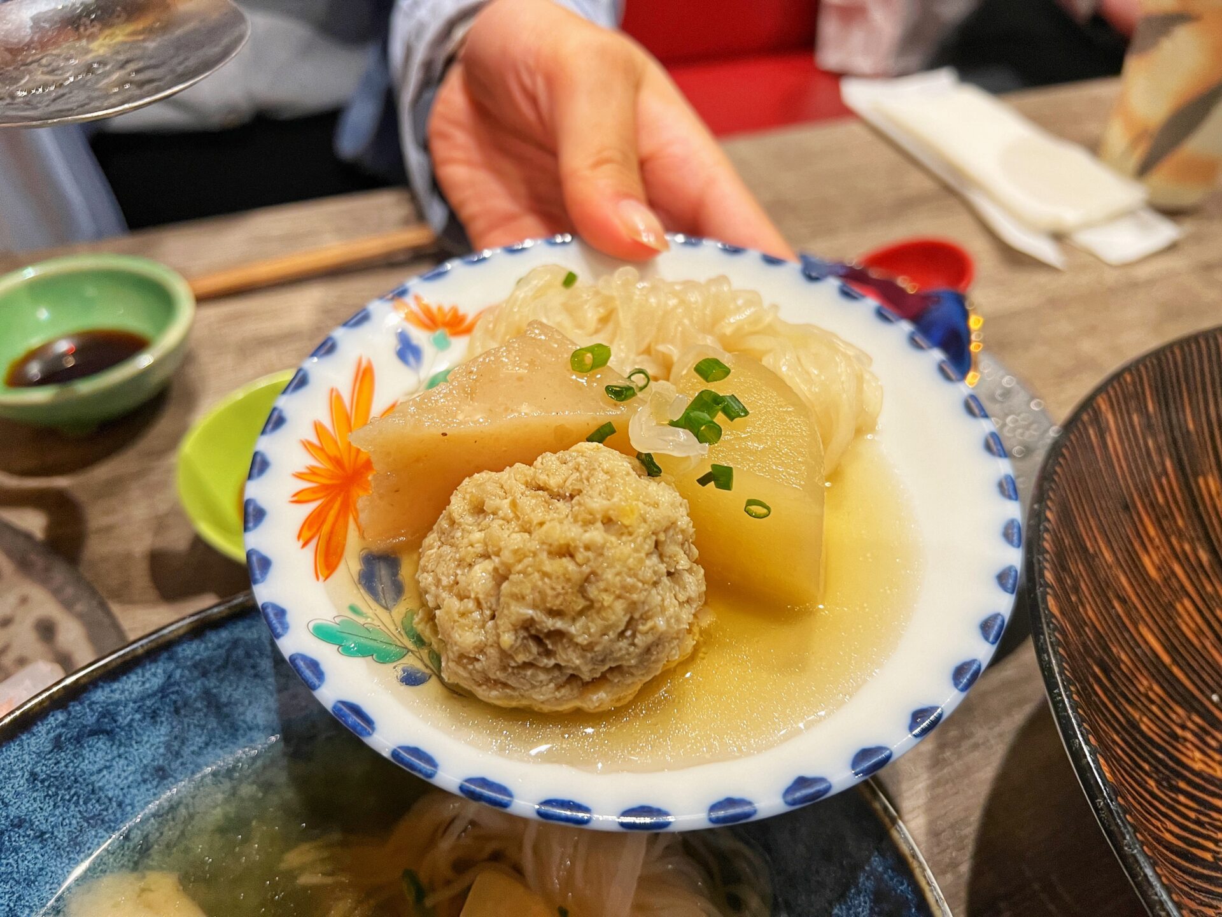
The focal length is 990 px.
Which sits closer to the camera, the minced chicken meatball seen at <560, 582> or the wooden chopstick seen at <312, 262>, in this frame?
The minced chicken meatball.
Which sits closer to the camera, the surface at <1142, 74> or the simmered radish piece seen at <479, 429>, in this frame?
The simmered radish piece seen at <479, 429>.
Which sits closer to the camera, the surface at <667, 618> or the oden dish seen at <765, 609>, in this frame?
The surface at <667, 618>.
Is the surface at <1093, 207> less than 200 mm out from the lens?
Nope.
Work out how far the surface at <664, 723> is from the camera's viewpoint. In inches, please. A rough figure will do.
Roughly 7 in.
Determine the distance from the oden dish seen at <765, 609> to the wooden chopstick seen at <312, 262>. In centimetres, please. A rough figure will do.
Roughly 21 cm.
